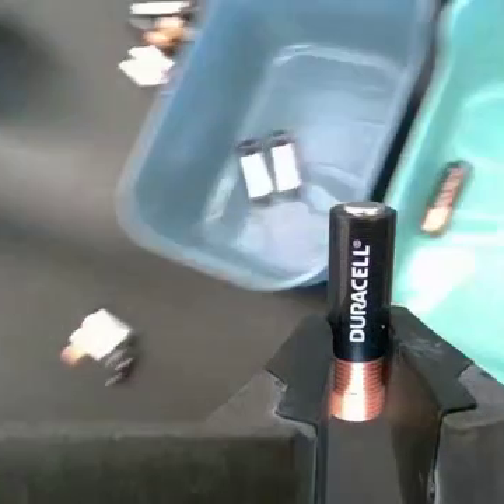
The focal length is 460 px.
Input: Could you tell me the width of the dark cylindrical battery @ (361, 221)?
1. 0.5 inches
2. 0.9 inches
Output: 1. 0.5 inches
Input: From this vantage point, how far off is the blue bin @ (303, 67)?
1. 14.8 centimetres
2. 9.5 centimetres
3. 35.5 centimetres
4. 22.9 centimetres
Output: 3. 35.5 centimetres
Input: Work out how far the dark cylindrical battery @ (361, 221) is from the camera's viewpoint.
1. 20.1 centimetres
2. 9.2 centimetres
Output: 2. 9.2 centimetres
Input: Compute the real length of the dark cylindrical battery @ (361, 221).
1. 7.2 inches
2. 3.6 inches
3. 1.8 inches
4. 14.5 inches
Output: 3. 1.8 inches
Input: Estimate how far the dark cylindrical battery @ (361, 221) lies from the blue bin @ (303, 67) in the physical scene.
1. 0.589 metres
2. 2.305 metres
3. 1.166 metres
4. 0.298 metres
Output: 4. 0.298 metres
